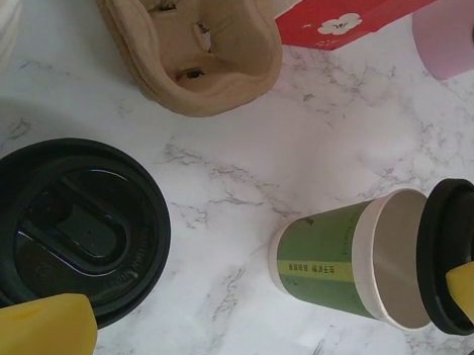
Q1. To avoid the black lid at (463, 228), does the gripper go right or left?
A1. left

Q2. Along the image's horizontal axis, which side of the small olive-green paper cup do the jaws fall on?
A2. left

